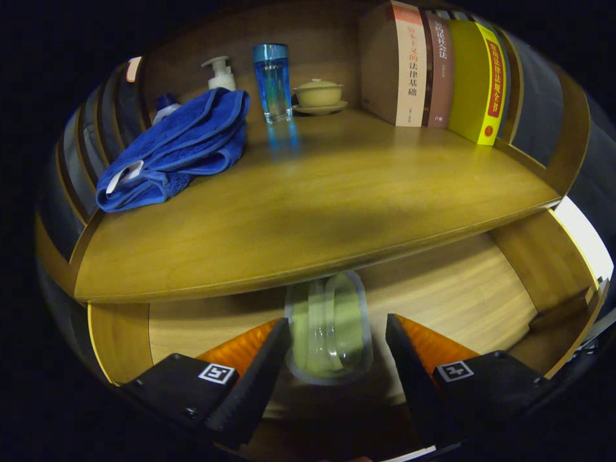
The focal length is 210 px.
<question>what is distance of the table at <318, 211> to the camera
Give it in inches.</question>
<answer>The depth is 4.7 inches.</answer>
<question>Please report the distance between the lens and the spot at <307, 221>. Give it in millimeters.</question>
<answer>Around 114 millimeters.</answer>
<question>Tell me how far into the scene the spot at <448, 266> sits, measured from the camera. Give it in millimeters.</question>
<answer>I'd say 194 millimeters.</answer>
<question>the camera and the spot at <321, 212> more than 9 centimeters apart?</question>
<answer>Yes</answer>
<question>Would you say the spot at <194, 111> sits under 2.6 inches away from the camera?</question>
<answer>No</answer>
